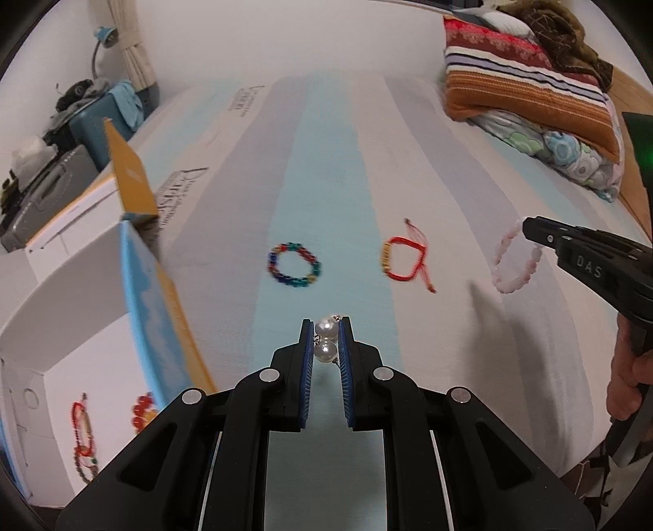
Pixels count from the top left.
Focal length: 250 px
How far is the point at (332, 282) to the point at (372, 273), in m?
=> 0.047
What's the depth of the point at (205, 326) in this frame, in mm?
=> 251
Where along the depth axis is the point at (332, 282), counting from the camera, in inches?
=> 11.1
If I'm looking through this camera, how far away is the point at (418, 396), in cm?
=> 6.3
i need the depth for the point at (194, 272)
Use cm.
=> 29.4
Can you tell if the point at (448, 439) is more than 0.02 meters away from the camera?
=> Yes.
